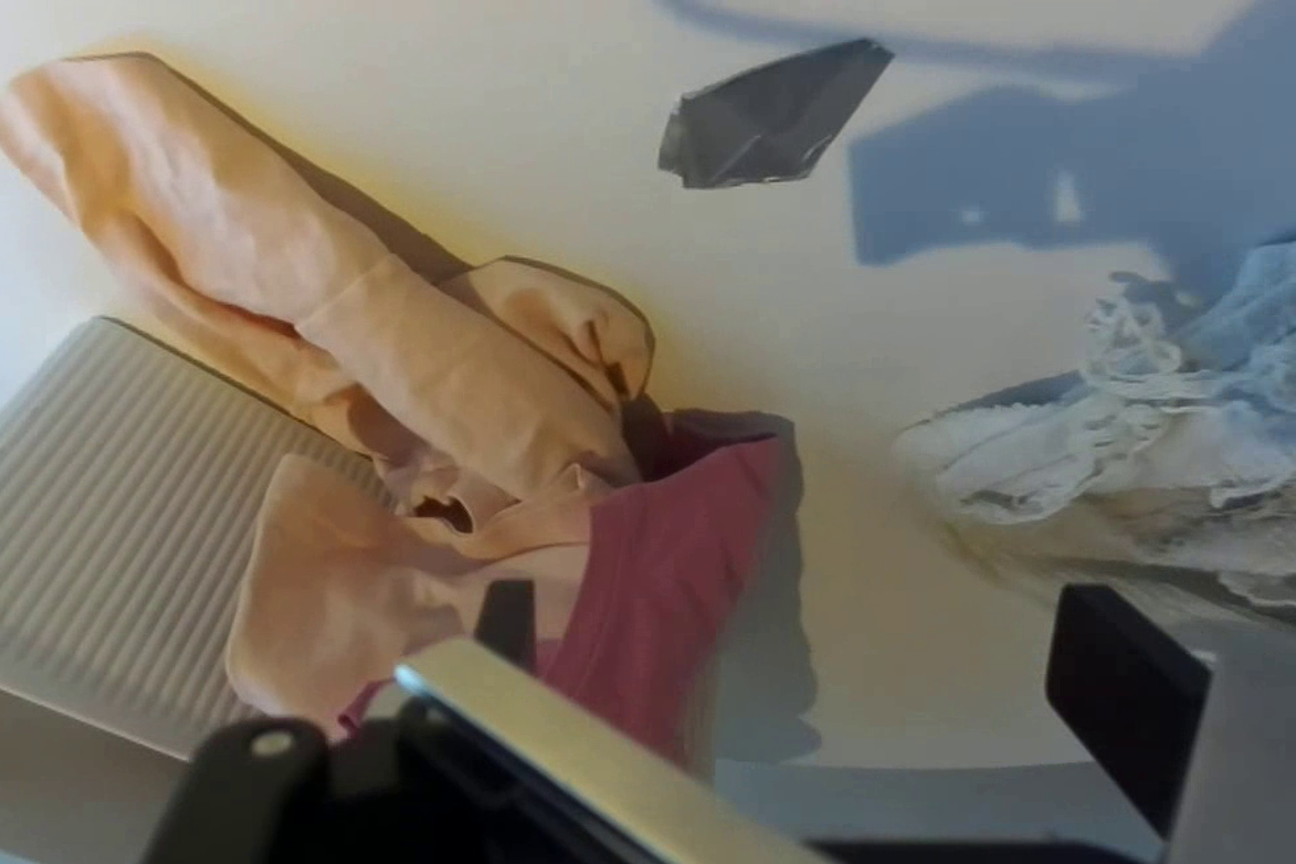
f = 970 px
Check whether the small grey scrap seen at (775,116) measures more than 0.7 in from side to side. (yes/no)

Yes

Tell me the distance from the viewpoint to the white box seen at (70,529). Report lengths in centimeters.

36.6 cm

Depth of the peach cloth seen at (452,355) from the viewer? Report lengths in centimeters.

32.8 cm

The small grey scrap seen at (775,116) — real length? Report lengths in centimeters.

6.6 cm

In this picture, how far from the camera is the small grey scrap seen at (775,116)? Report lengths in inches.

11.3 in

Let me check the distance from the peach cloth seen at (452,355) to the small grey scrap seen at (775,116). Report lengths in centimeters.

12.9 cm

